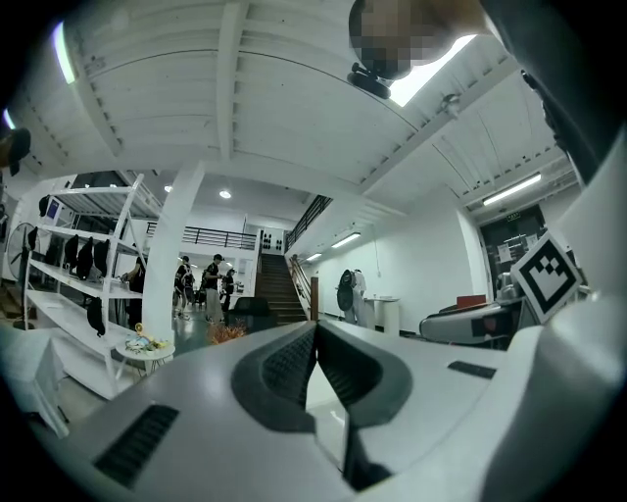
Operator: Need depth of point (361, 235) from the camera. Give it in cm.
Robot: 394.1 cm.
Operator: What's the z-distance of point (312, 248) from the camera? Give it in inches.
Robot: 213.1 in.
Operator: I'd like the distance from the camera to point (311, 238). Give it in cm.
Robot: 459.5 cm.
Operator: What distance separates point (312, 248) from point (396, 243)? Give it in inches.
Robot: 121.6 in.
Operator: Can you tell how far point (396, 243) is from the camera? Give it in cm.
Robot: 294.1 cm.
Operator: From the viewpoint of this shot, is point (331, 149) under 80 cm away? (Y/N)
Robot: N.
